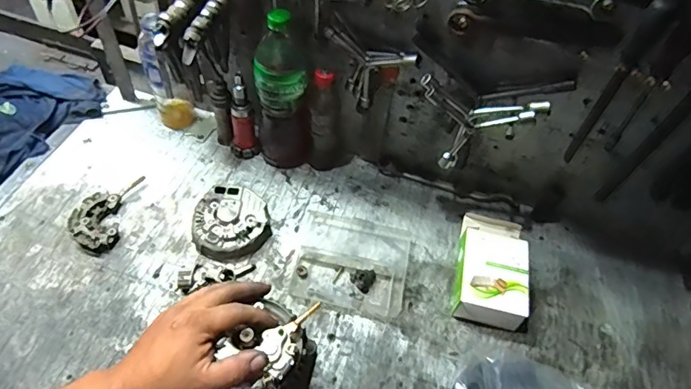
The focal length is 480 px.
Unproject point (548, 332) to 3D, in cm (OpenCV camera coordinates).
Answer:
(28.7, 19.5, 68.4)

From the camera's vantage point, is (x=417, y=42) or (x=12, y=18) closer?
(x=417, y=42)

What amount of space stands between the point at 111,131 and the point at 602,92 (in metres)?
0.77

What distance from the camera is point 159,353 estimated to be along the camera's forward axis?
444 mm

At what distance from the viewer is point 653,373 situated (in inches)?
25.99

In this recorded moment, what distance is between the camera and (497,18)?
0.58 metres

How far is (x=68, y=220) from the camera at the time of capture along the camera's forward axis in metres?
0.72

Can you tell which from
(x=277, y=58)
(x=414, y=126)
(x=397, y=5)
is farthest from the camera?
(x=414, y=126)

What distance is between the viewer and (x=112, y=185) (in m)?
0.78

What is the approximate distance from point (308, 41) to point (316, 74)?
47mm

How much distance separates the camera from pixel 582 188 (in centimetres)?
73.2

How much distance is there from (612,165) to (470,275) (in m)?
0.26

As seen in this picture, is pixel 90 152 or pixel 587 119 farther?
pixel 90 152

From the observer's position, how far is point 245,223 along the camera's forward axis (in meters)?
0.71

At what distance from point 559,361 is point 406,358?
211mm

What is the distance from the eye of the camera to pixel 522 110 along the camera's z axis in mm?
583

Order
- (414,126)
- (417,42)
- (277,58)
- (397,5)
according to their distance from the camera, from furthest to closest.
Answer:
(414,126), (277,58), (417,42), (397,5)

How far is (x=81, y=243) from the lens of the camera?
2.293 feet

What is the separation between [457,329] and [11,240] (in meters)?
0.66

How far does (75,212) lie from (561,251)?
29.72 inches

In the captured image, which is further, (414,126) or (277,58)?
(414,126)

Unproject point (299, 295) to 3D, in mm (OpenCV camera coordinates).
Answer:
(-66, 144, 687)

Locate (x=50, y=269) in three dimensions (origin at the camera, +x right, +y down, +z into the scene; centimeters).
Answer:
(-41.6, 10.6, 68.0)
